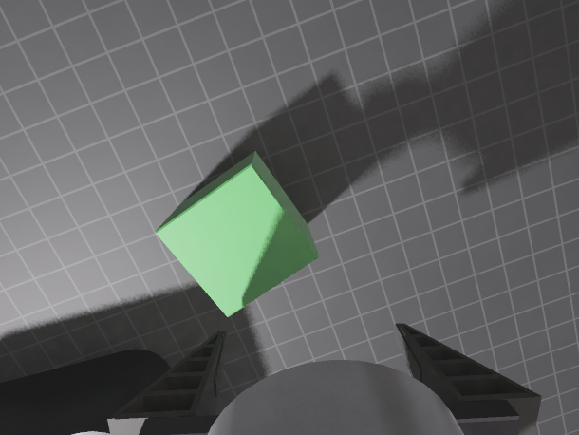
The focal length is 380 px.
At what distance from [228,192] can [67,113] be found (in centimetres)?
8.9

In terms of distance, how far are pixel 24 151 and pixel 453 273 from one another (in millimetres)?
216

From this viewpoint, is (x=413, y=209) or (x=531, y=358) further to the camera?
(x=531, y=358)

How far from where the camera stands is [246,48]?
164 millimetres

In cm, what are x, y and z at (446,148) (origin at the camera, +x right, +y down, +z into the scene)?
(7.5, -3.3, 18.1)

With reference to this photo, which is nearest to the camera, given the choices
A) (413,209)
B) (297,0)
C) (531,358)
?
(297,0)

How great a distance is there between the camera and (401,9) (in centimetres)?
16.3

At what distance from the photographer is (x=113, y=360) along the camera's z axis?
0.636ft

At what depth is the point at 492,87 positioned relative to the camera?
174 mm

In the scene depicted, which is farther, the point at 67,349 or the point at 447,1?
the point at 67,349

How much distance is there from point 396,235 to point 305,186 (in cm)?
5.3

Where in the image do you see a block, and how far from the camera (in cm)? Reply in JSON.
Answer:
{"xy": [239, 236], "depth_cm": 14.0}

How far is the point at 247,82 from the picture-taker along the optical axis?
0.167m

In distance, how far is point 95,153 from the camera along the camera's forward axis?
0.172 metres

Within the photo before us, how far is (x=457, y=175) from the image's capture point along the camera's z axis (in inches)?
7.26

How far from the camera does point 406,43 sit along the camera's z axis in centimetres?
16.7

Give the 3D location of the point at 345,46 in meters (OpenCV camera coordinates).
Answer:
(0.025, -0.075, 0.165)

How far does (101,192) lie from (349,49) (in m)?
0.131
